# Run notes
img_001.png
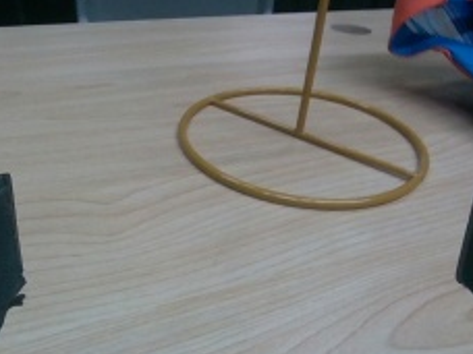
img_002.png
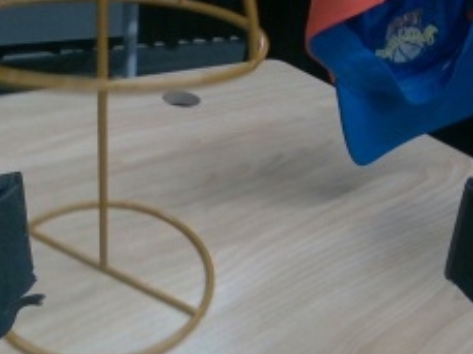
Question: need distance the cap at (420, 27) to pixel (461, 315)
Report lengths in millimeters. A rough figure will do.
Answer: 218 mm

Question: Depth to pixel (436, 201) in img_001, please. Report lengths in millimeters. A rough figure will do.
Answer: 255 mm

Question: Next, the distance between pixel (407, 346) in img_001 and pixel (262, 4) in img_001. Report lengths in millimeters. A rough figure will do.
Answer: 1852 mm

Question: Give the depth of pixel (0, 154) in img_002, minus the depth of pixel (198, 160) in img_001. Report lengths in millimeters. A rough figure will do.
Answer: 158 mm

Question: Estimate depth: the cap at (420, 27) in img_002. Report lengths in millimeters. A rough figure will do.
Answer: 356 mm

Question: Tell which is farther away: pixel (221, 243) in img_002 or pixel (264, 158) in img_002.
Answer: Pixel (264, 158) in img_002

